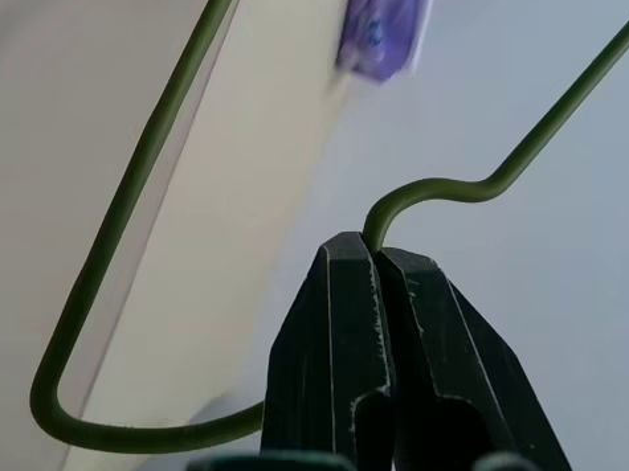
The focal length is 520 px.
**Question:** Is the spot at pixel (326, 27) nearer than 39 cm to the camera or not?
A) Yes
B) No
**Answer:** B

**Question:** Is the spot at pixel (326, 332) nearer than 9 cm to the camera or not?
A) No
B) Yes
**Answer:** B

**Question:** Is the spot at pixel (327, 163) nearer than 100 cm to the camera or not?
A) No
B) Yes
**Answer:** B

**Question:** Is the spot at pixel (346, 27) nearer than 100 cm to the camera or not?
A) Yes
B) No
**Answer:** A

**Question:** Is the spot at pixel (409, 74) nearer than 100 cm to the camera or not?
A) No
B) Yes
**Answer:** B

